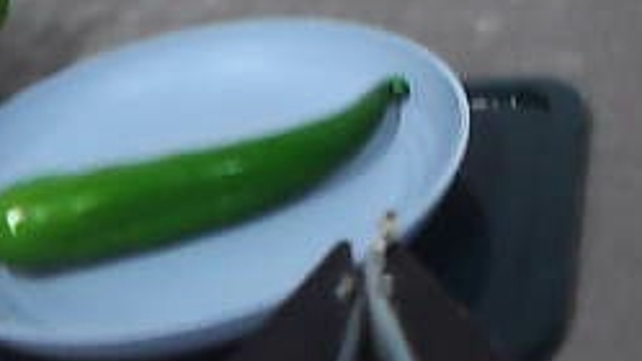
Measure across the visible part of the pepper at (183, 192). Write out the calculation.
Actual size ≈ 2.9 cm
Opposite edges: (172, 153), (195, 235)
Apparent size = √((195 − 172)² + (235 − 153)²) = 85 px
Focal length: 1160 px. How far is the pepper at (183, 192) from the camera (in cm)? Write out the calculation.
Distance = focal length × actual size / apparent size = 1160 × 2.9 / 85 = 39.6 cm
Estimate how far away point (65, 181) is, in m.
0.392
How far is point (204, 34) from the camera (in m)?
0.499
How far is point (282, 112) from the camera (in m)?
0.466
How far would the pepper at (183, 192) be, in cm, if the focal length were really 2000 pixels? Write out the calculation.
Distance = focal length × actual size / apparent size = 2000 × 2.9 / 85 = 68.2 cm
